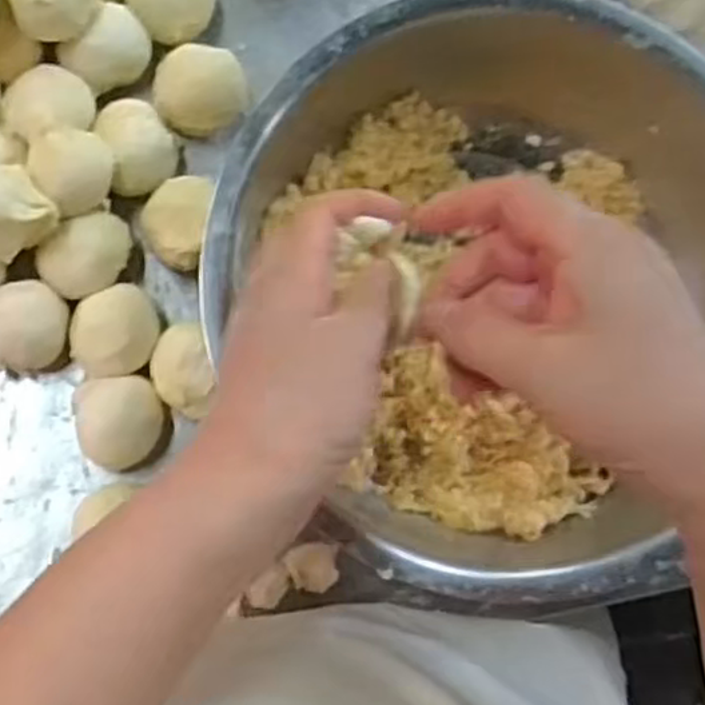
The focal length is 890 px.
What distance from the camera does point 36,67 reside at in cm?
44.7

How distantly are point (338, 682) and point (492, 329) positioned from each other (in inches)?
5.80

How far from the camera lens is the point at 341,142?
0.477 meters

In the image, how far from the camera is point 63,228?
1.394ft

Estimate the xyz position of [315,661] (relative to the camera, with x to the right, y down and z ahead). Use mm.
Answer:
(-16, 123, 349)

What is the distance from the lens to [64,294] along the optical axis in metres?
0.430

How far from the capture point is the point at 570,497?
463mm

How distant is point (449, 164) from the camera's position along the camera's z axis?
50.2cm

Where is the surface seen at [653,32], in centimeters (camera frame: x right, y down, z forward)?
(14.0, -15.2, 45.3)

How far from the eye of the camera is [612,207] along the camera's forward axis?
504mm

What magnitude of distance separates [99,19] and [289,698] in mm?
339

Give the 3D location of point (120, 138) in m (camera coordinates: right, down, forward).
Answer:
(-0.121, -0.110, 0.448)

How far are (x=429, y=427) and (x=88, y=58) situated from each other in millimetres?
259

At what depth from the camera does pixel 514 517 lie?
45.2 cm

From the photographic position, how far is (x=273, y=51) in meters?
0.501
